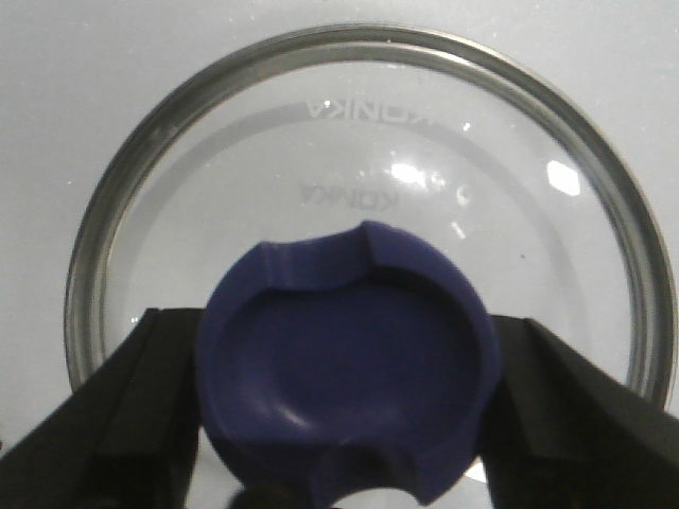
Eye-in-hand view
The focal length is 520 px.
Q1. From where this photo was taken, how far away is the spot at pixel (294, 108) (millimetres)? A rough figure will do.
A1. 180 millimetres

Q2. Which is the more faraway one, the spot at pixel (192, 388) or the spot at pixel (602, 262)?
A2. The spot at pixel (602, 262)

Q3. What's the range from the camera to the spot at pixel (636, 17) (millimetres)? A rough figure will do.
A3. 174 millimetres

